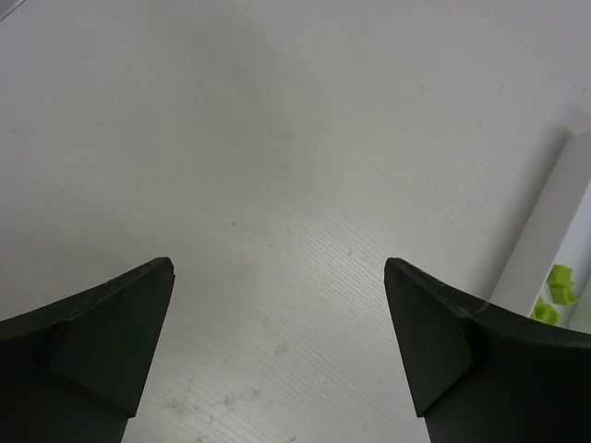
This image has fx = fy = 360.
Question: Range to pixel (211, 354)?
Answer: 244 millimeters

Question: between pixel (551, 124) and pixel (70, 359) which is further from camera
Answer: Pixel (551, 124)

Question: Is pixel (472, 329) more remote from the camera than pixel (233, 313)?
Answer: Nope

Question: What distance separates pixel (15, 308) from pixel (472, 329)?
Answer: 254 millimeters

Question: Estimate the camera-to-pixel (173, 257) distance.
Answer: 242 millimeters

